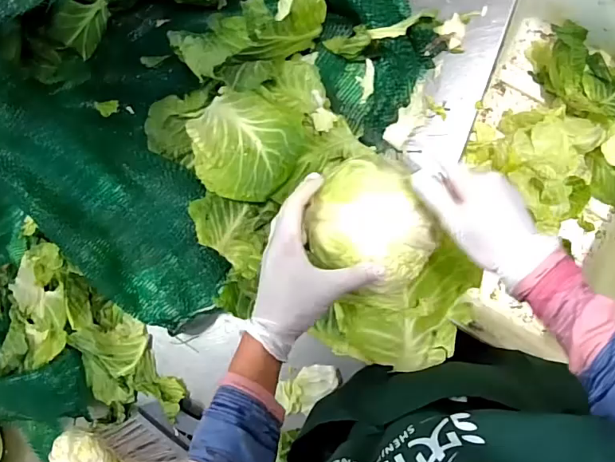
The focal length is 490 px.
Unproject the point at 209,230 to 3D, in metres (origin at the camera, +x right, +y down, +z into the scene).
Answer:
(-0.114, -0.001, 0.564)

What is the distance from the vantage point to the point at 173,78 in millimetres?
648

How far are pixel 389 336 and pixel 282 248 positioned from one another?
0.648ft

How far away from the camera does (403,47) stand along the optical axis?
1.731ft

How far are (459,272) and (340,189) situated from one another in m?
0.178

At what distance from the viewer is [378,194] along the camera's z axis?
1.464 feet

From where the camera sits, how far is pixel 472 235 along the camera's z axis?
1.281 feet

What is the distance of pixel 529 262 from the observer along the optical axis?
374 mm

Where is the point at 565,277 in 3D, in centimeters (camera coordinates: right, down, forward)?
(20.9, 3.8, 35.8)

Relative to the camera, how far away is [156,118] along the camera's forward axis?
0.652 m

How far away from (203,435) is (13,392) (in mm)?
431

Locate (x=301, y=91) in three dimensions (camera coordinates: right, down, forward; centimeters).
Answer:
(-0.9, -16.6, 57.0)

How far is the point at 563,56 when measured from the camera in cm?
80.8

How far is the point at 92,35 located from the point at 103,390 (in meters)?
0.526

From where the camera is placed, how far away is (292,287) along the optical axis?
42.3 cm

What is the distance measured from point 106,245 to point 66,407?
0.857 ft

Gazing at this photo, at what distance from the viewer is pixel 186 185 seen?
0.601 meters
